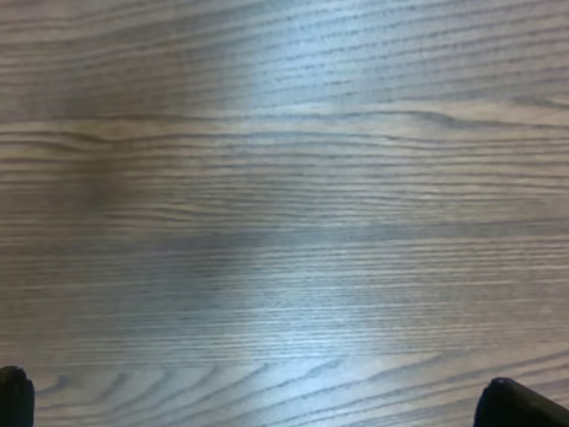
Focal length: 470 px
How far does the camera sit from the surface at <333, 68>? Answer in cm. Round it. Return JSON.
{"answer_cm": 26}

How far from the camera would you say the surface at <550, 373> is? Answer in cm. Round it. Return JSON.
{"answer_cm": 33}

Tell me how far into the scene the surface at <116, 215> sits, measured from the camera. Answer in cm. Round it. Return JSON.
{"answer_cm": 27}

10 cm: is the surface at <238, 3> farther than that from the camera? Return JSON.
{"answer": true}

